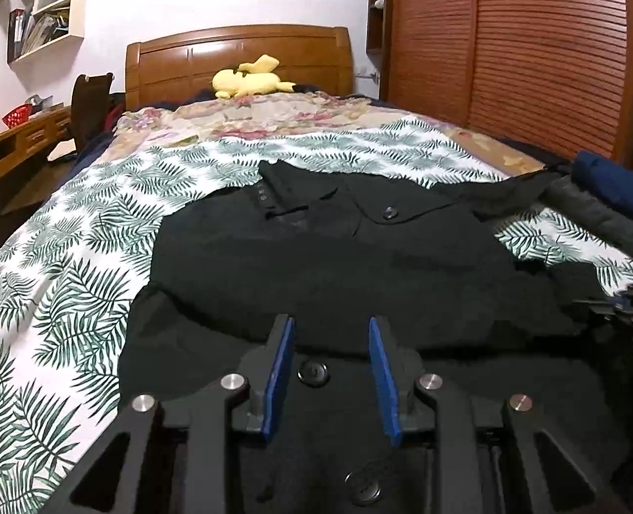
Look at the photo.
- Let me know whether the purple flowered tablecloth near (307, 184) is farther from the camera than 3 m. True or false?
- Not found
- Any idea how far the spot at pixel (118, 39) is from the spot at pixel (158, 25)?
- 0.279 m
- Give the pixel coordinates of the wooden headboard.
- (237, 61)
